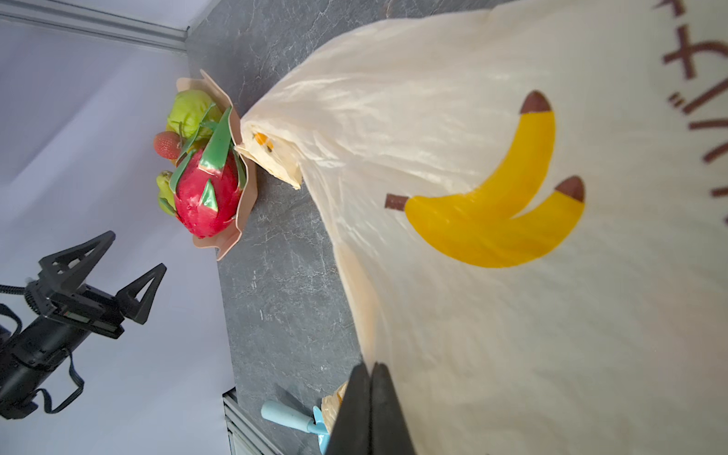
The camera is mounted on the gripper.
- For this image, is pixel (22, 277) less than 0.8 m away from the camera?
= yes
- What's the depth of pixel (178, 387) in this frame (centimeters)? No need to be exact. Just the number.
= 66
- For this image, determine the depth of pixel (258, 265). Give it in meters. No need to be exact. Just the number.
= 0.51
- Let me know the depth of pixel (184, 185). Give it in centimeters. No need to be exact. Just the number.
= 41
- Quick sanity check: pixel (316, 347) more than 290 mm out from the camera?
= yes
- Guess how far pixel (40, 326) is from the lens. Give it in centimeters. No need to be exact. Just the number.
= 38
